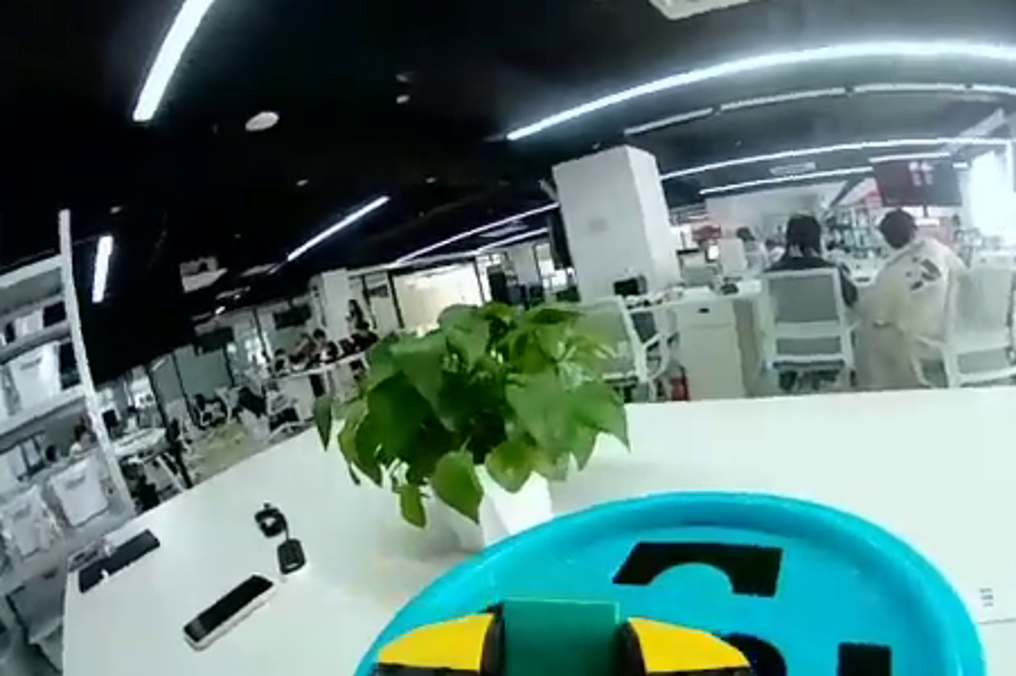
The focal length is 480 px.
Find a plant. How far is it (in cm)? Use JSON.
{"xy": [471, 411], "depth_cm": 47.9}
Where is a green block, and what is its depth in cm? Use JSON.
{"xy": [564, 647], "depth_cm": 11.2}
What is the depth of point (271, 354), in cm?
548.2
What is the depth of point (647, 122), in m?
4.138
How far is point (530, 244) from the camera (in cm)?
508.1
